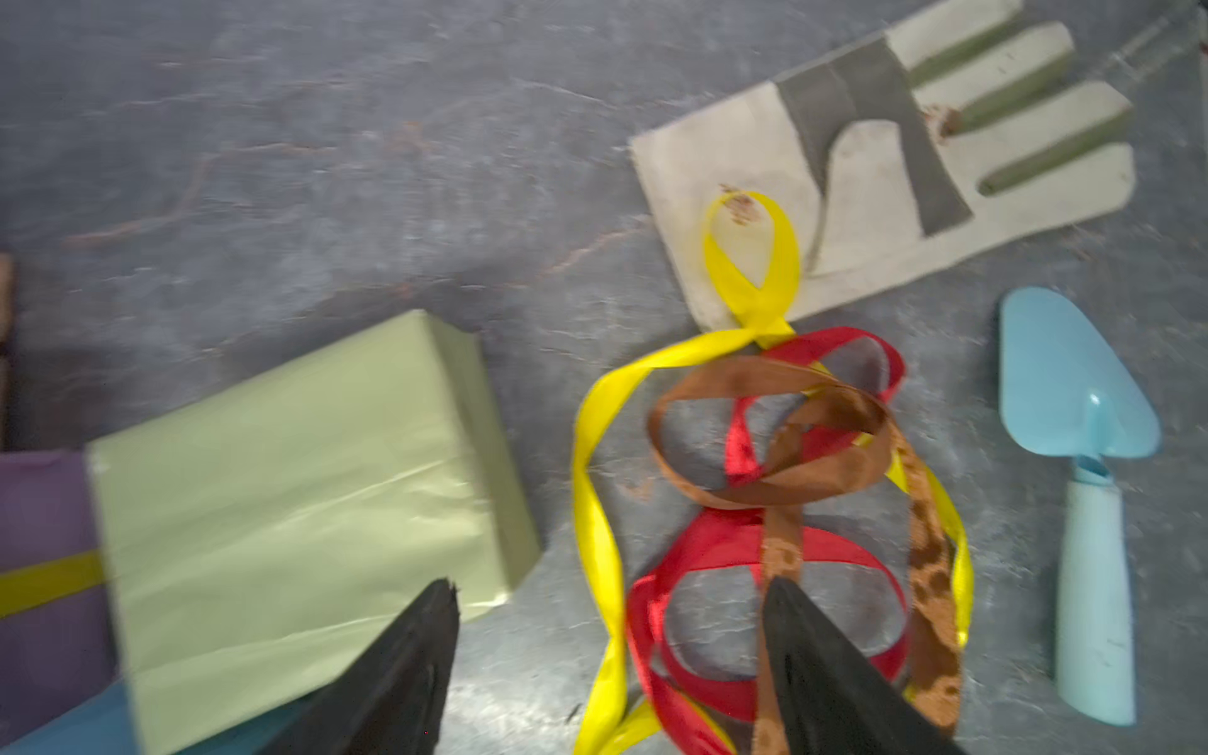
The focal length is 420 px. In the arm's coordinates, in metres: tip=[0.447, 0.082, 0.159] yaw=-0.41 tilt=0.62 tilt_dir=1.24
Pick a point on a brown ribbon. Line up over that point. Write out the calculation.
Brown ribbon: at (794, 483)
Where the gripper would land: (624, 505)
Offset right in the picture ≈ 0.089 m
Offset up in the picture ≈ 0.014 m
Picture right, in the arm's axes = (cos(yaw), sin(yaw)) = (cos(-0.41), sin(-0.41)) = (0.917, -0.399)
Picture up, in the arm's axes = (-sin(yaw), cos(yaw)) = (0.399, 0.917)
Move = offset right * picture right + offset up * picture up = 0.089 * (0.917, -0.399) + 0.014 * (0.399, 0.917) = (0.087, -0.023) m
New position = tip + move = (0.447, 0.082) + (0.087, -0.023) = (0.534, 0.059) m
Distance to move = sqrt(0.087^2 + (-0.023)^2) = 0.090 m
Lined up before the move (within 0.02 m)? 0.090 >= 0.02, so no
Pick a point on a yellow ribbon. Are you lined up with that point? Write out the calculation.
Yellow ribbon: at (757, 305)
Where the gripper would land: (624, 505)
Offset right in the picture ≈ 0.075 m
Offset up in the picture ≈ 0.103 m
Picture right, in the arm's axes = (cos(yaw), sin(yaw)) = (cos(-0.41), sin(-0.41)) = (0.917, -0.399)
Picture up, in the arm's axes = (-sin(yaw), cos(yaw)) = (0.399, 0.917)
Move = offset right * picture right + offset up * picture up = 0.075 * (0.917, -0.399) + 0.103 * (0.399, 0.917) = (0.110, 0.065) m
New position = tip + move = (0.447, 0.082) + (0.110, 0.065) = (0.557, 0.147) m
Distance to move = sqrt(0.110^2 + 0.065^2) = 0.128 m
Lined up (within 0.02 m)? 0.128 >= 0.02, so no
